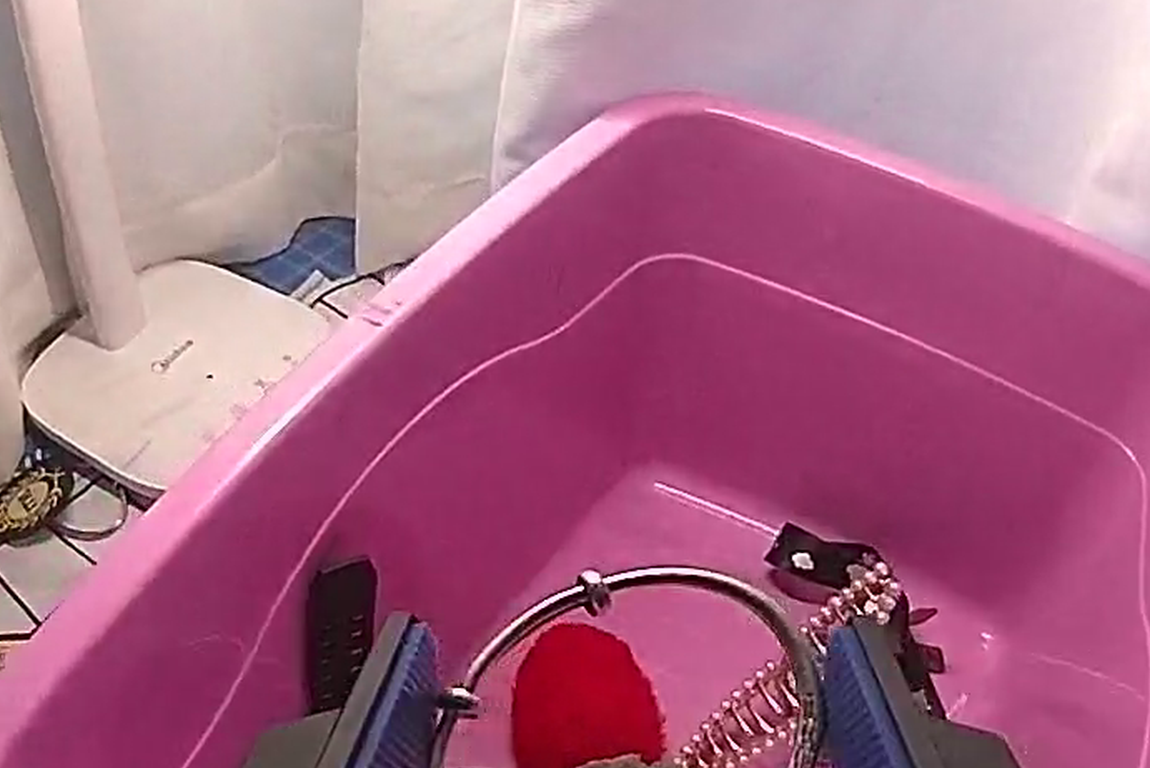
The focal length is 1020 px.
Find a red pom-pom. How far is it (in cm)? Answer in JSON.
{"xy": [579, 698], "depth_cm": 35.4}
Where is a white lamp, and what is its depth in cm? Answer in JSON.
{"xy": [163, 354], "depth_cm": 47.7}
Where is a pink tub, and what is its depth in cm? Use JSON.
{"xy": [718, 324], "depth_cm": 41.4}
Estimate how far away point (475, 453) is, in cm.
33.4
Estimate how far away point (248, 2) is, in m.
0.447
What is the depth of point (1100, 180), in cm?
33.4
